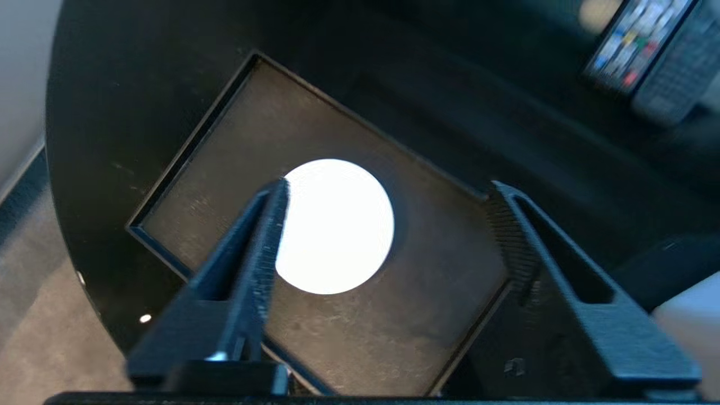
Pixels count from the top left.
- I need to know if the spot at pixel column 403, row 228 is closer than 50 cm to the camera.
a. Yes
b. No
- a
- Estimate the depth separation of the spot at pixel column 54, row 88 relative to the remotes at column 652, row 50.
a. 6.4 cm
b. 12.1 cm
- b
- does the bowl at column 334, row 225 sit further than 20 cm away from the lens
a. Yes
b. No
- a
